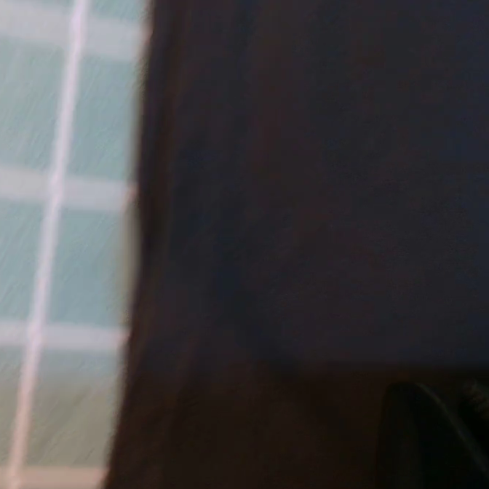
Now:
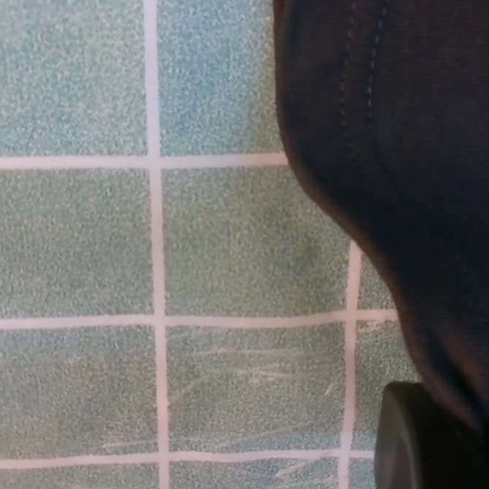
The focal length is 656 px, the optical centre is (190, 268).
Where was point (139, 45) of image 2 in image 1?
[21, 396]
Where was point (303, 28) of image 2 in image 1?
[137, 395]
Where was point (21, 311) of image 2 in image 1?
out of view
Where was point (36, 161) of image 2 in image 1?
out of view
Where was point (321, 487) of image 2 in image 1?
out of view
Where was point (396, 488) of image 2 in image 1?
on the gripper
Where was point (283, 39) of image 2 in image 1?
[123, 400]
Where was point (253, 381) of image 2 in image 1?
out of view
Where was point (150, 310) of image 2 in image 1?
out of view
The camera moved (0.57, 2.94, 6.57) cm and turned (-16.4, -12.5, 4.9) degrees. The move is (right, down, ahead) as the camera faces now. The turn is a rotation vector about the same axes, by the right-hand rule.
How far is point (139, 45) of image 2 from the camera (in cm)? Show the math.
In image 1: (21, 396)
Lens distortion: small
With the camera's turn undone = (21, 396) rotated by (16.4, 12.5, -4.9) degrees = (173, 212)
Parallax in y = 212 - 45 = 167 px
Pixels from centre = 212 - 268 = -56 px
Depth = (focal length * move down - pixels from centre * move ahead) / parallax = (656 * 2.94 - (-56) * 6.57) / 167 = (1928.64 - (-367.92)) / 167 = 2296.56 / 167 = 13.8 cm
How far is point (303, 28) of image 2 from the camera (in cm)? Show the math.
In image 1: (137, 395)
Lens distortion: small
With the camera's turn undone = (137, 395) rotated by (16.4, 12.5, -4.9) degrees = (284, 203)
Parallax in y = 203 - 28 = 175 px
Pixels from centre = 203 - 268 = -65 px
Depth = (focal length * move down - pixels from centre * move ahead) / parallax = (656 * 2.94 - (-65) * 6.57) / 175 = (1928.64 - (-427.05)) / 175 = 2355.69 / 175 = 13.5 cm
